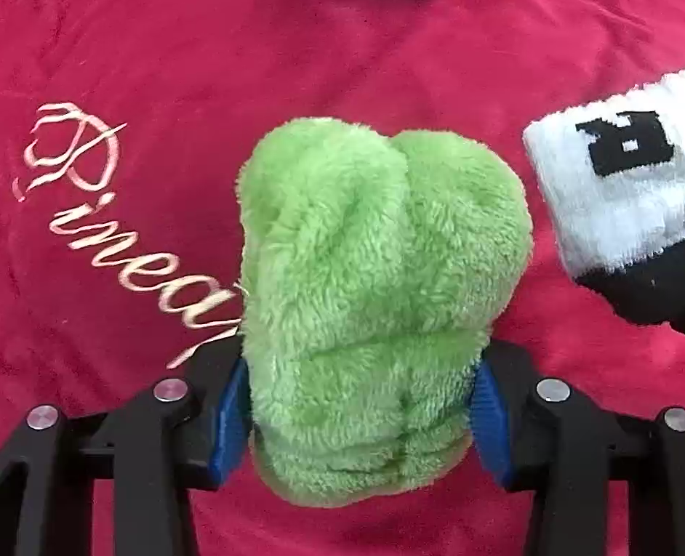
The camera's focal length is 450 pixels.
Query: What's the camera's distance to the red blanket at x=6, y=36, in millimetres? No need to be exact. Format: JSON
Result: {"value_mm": 252}
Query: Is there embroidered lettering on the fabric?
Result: Yes, there is.
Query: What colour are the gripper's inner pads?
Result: Blue
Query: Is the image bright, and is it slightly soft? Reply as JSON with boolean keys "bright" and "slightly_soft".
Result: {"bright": true, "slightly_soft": true}
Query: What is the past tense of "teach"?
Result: Taught
